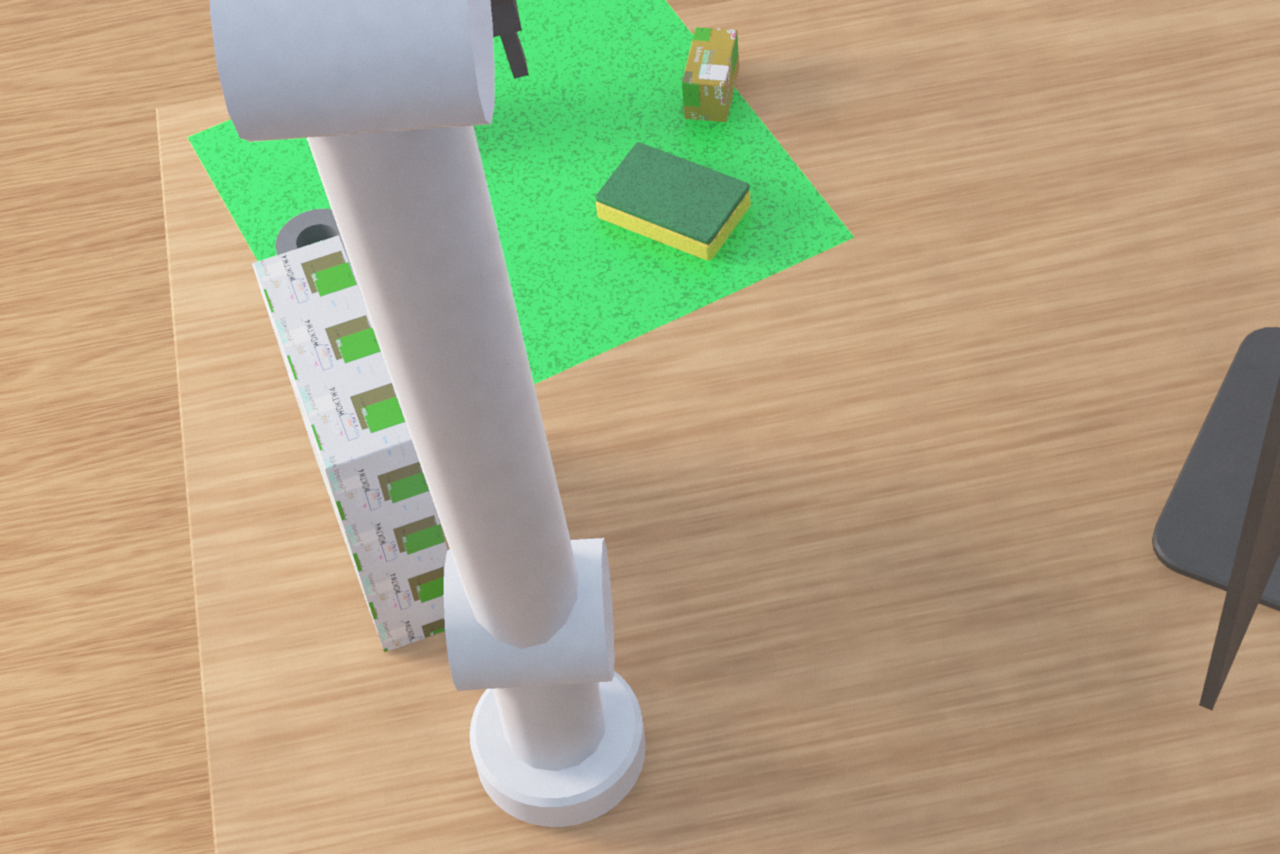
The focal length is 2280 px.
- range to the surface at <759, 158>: 174 centimeters
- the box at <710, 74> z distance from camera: 174 centimeters
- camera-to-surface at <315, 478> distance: 160 centimeters
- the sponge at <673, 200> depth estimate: 169 centimeters
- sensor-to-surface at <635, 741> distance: 142 centimeters
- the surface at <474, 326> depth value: 98 centimeters
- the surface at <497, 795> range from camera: 142 centimeters
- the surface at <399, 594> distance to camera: 146 centimeters
